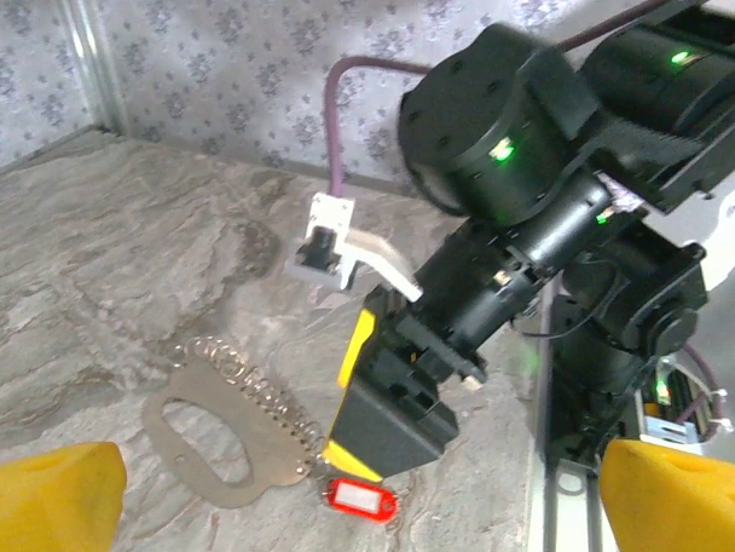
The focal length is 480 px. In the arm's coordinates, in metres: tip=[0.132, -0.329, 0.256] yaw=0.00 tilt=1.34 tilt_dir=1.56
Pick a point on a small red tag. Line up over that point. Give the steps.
Small red tag: pixel (360, 499)
Spot straight below the gripper: below the picture
Offset right in the picture ≈ 0.013 m
Offset up in the picture ≈ 0.114 m
Picture right, in the arm's axes = (cos(yaw), sin(yaw)) = (cos(0.00), sin(0.00)) = (1.000, 0.000)
Picture up, in the arm's axes = (-sin(yaw), cos(yaw)) = (0.000, 1.000)
Move = offset right * picture right + offset up * picture up = 0.013 * (1.000, 0.000) + 0.114 * (0.000, 1.000) = (0.013, 0.114) m
Target = tip + move = (0.132, -0.329) + (0.013, 0.114) = (0.145, -0.215) m
Distance to move = sqrt(0.013^2 + 0.114^2) = 0.115 m
Lined up before the move (within 0.02 m)? 0.115 >= 0.02, so no
